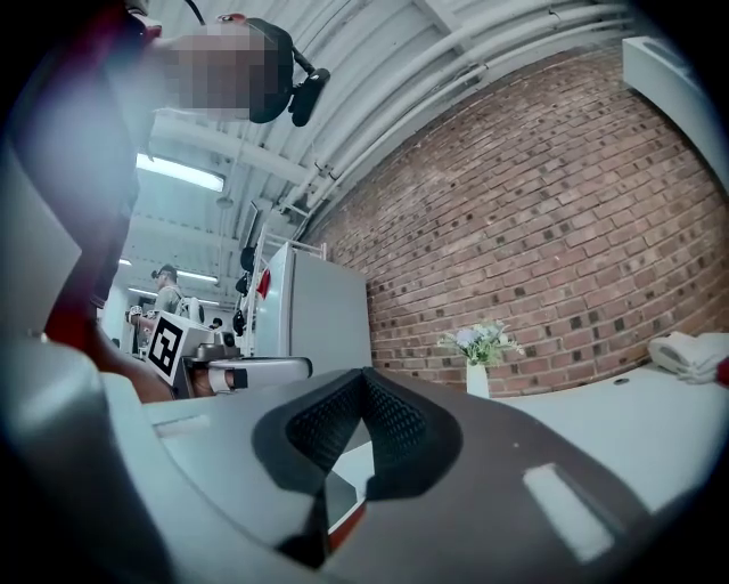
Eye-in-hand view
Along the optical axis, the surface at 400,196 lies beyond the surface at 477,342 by 66.3 centimetres.
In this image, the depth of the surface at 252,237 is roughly 235.9 centimetres.
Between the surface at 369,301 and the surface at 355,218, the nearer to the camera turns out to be the surface at 369,301.
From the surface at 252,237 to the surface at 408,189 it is 241.3 centimetres.
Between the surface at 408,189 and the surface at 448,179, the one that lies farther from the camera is the surface at 408,189.
